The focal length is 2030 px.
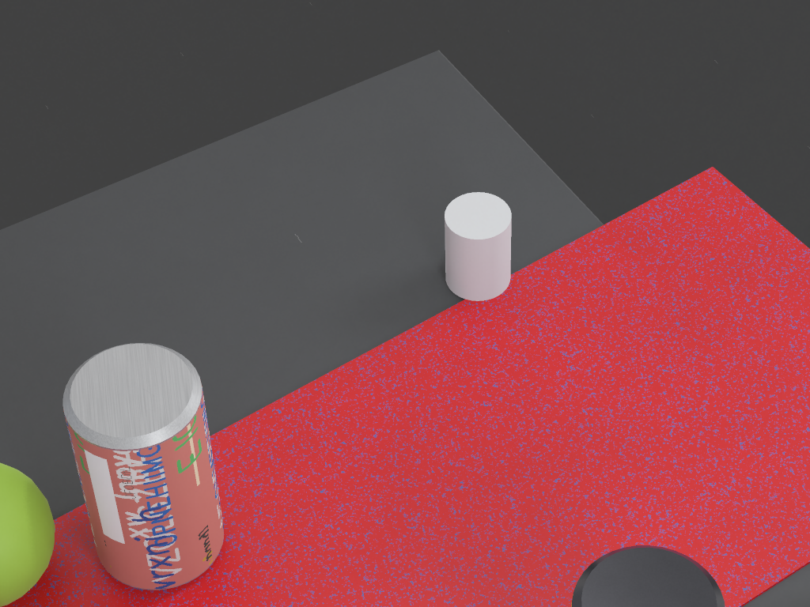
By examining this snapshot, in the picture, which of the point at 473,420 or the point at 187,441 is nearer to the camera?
the point at 187,441

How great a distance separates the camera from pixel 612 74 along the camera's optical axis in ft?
8.892

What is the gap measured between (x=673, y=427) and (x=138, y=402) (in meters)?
0.304

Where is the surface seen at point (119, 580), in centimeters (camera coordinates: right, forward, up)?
(-14.5, 102.9, -14.0)

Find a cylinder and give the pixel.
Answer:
[478, 246]

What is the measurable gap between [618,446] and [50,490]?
30.3 centimetres

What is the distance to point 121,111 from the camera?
2.688m

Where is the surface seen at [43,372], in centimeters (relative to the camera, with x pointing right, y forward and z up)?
(-20.1, 113.3, -3.9)

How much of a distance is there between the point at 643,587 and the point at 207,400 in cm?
32.7

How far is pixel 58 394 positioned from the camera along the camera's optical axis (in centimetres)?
112.2

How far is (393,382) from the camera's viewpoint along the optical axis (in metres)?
1.119

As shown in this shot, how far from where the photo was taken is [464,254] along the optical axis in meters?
1.133

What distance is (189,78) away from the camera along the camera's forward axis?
2728 millimetres

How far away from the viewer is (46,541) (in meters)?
1.002

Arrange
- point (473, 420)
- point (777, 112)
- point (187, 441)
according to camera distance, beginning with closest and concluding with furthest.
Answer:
point (187, 441), point (473, 420), point (777, 112)

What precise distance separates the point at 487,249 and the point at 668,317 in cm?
11.1

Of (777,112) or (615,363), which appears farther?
(777,112)

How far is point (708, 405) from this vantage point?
3.615ft
